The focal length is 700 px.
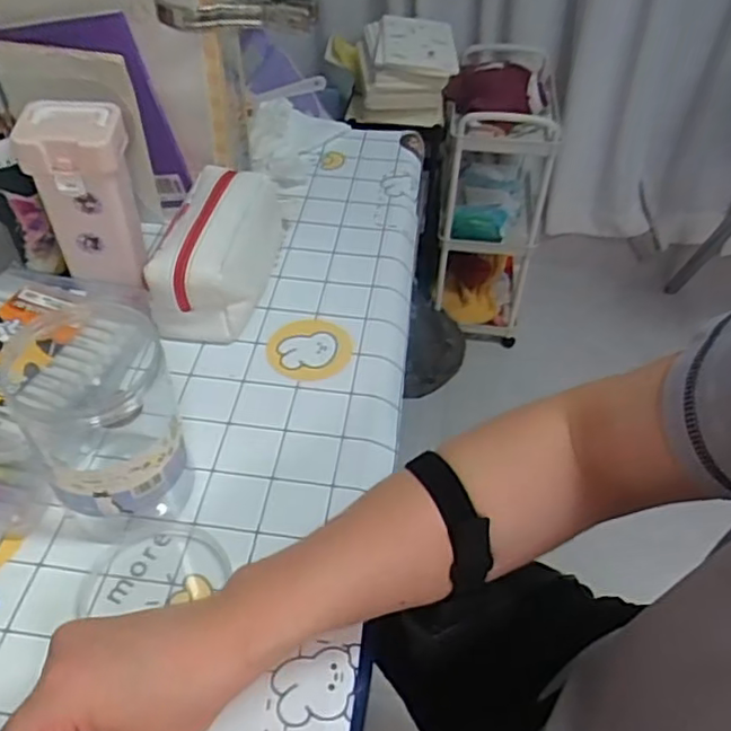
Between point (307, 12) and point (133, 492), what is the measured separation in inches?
18.71

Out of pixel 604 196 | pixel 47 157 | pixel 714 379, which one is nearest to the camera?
pixel 714 379

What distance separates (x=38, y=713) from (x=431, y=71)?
1.304 metres

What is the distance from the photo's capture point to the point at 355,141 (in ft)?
3.130

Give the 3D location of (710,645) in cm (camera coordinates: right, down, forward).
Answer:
(16.1, 13.1, 32.6)

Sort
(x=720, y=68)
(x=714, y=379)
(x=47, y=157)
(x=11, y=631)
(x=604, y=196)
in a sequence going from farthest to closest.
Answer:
(x=604, y=196)
(x=720, y=68)
(x=47, y=157)
(x=11, y=631)
(x=714, y=379)

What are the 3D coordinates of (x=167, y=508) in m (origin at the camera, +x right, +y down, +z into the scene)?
(-0.155, 0.112, 0.548)

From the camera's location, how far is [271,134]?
91.9cm

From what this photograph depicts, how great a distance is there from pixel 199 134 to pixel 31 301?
243mm

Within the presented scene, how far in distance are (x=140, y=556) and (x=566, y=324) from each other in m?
1.698

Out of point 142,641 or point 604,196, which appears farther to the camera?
point 604,196

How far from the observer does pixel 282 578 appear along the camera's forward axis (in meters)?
0.388

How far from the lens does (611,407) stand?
43.2 cm

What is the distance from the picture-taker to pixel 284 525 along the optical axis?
0.535 m

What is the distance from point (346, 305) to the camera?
2.350 feet

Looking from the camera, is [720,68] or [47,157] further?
[720,68]

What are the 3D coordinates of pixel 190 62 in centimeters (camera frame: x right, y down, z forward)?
(-16.9, -29.2, 67.2)

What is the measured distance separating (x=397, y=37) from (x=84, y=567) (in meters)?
1.284

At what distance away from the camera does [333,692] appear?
0.451 metres

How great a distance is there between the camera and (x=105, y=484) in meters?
0.463

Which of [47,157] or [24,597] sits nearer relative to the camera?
[24,597]

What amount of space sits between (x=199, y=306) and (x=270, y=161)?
32.2 cm

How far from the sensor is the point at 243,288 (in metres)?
0.636
